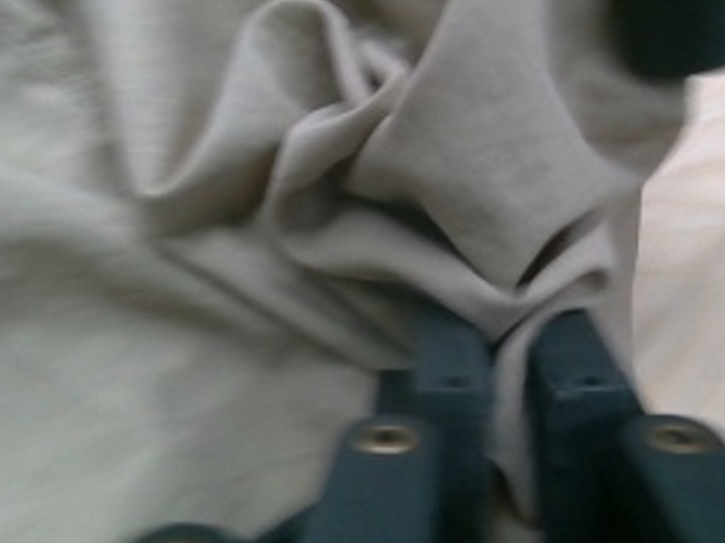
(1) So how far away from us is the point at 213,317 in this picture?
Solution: 11.8 cm
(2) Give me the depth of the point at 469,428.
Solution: 7.8 cm
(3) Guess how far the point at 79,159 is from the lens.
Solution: 14.3 cm
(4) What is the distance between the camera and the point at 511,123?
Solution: 9.1 cm
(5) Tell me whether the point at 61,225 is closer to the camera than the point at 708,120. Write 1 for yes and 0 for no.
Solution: 1
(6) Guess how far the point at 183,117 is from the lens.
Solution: 13.8 cm
